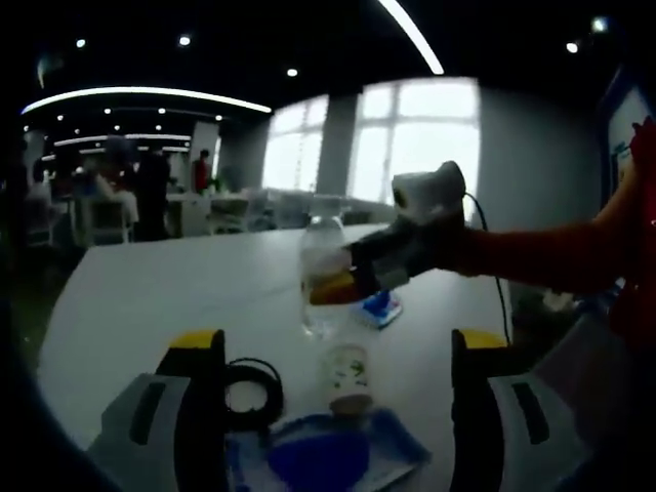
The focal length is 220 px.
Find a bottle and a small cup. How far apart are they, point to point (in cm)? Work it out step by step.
Bottle: at (324, 258), depth ≈ 21.5 cm
Small cup: at (344, 363), depth ≈ 24.4 cm
Offset in the image plane ≈ 13.9 cm
Depth offset = 24.4 − 21.5 = 2.9 cm
Total distance = √(offset in the image plane² + depth offset²) = √(13.9² + 2.9²) = 14.2 cm
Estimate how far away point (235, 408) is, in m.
0.193
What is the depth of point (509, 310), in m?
0.520
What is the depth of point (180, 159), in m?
4.377
